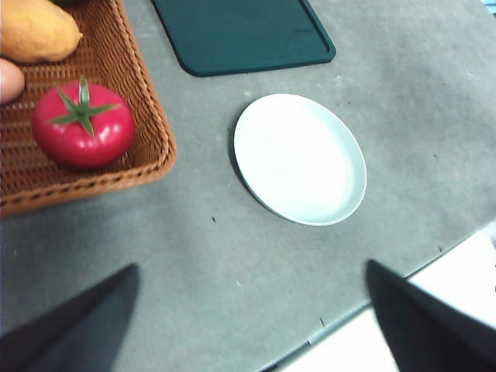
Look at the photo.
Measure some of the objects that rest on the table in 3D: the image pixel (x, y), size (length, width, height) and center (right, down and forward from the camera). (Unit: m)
white oval plate: [294, 155], [0.178, 0.178, 0.015], [0.070, -0.038, 0.457] m

